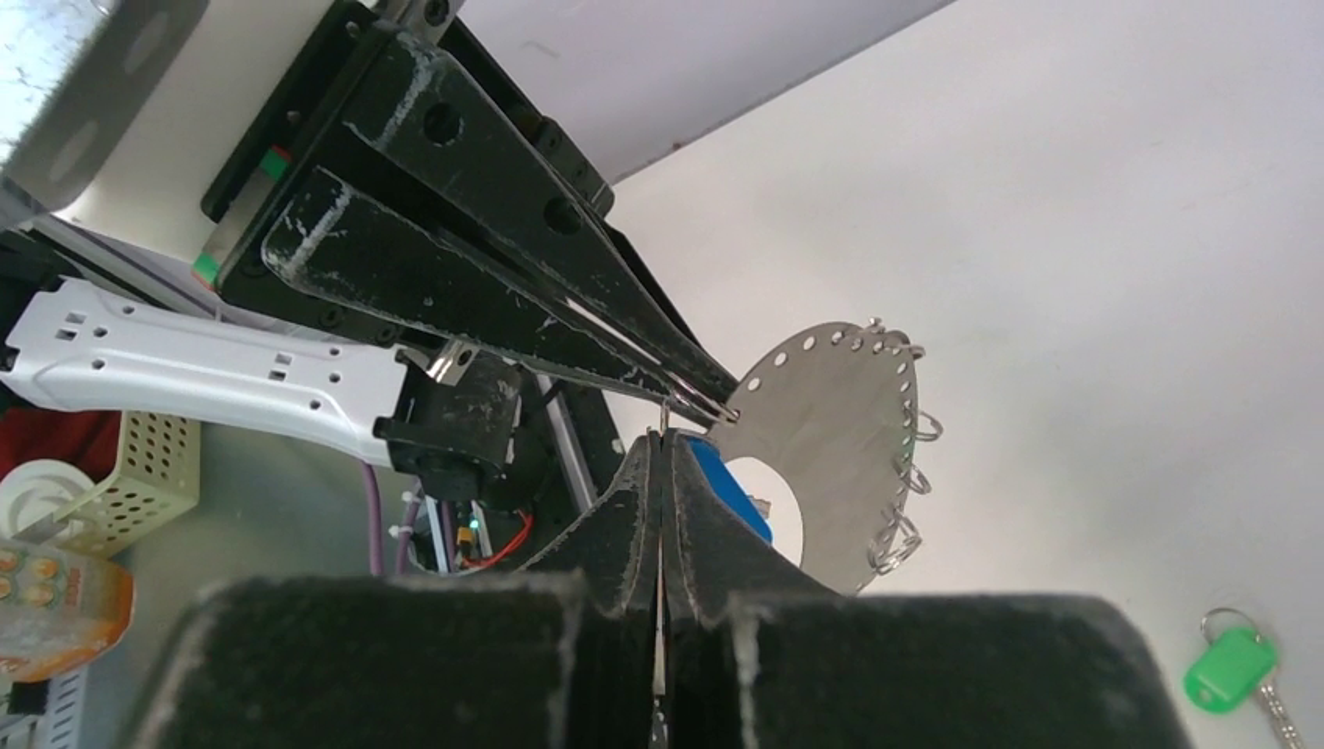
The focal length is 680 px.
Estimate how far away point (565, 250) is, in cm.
14.8
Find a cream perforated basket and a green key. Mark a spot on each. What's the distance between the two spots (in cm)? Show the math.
Cream perforated basket: pixel (144, 495), depth ≈ 56.9 cm
Green key: pixel (1234, 667), depth ≈ 33.0 cm
Gap in the image plane ≈ 72.9 cm
Depth gap = 56.9 − 33.0 = 23.9 cm
Straight-line distance = √(gap in the image plane² + depth gap²) = √(72.9² + 23.9²) = 76.7 cm
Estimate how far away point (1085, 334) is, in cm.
43.7
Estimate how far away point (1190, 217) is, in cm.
45.2
